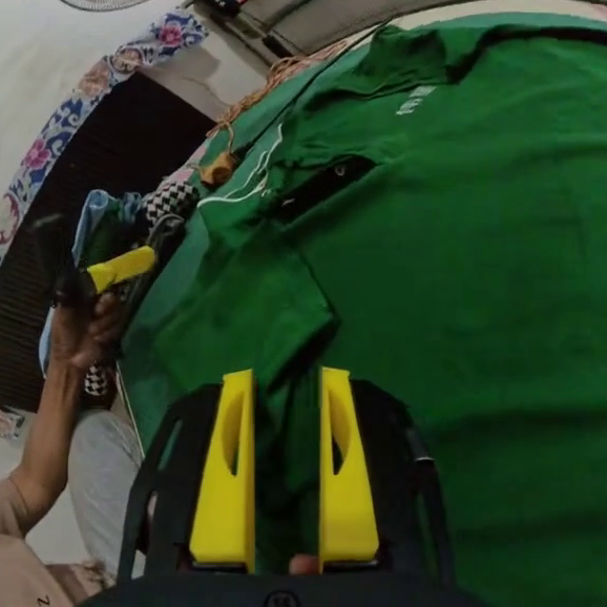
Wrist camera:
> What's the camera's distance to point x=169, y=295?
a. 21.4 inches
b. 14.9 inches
a.
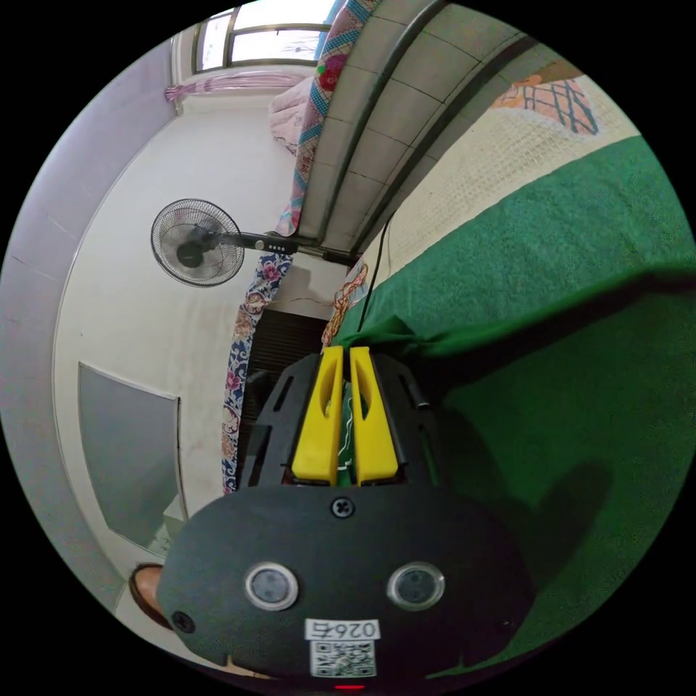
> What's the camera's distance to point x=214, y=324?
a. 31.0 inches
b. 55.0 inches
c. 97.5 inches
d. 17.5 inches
b.
